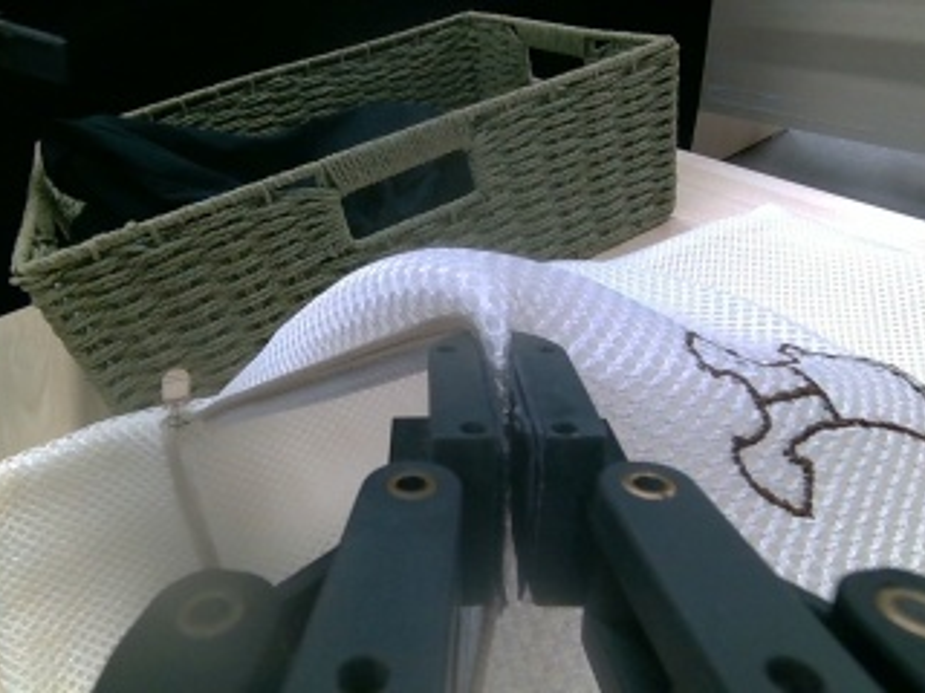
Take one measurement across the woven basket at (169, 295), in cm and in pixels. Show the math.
Real size: about 37.6 cm
Opposite edges: (33, 303), (674, 70)
Size in pixels = sqrt((674 - 33)^2 + (303 - 70)^2) = 682 px
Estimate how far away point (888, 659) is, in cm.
5.0
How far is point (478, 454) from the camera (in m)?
0.078
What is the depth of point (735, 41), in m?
1.410
